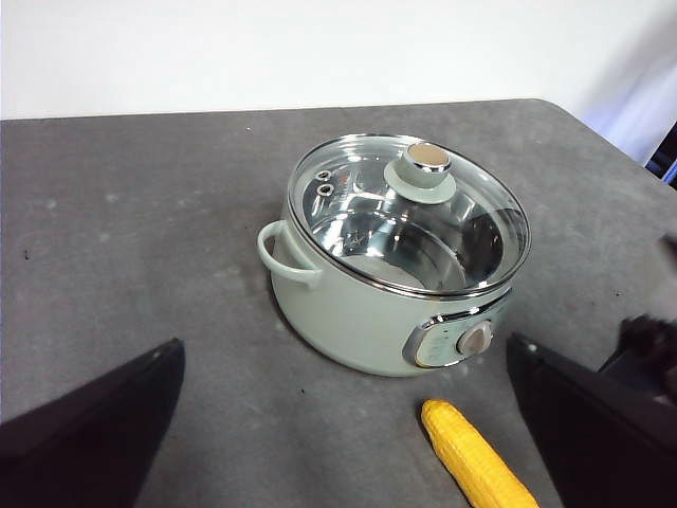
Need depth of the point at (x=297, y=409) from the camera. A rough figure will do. roughly 45 cm
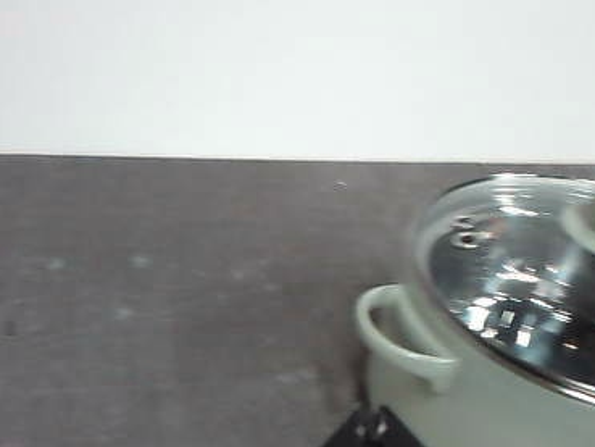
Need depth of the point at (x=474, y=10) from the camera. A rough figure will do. roughly 81 cm
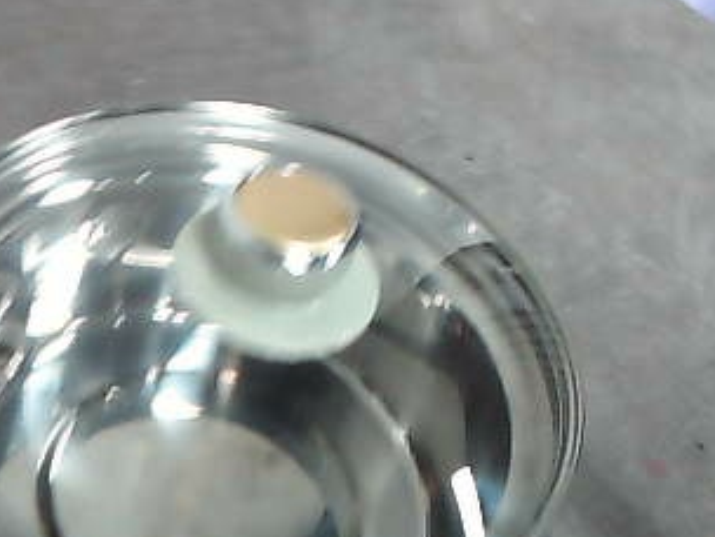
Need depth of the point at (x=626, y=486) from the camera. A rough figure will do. roughly 57 cm
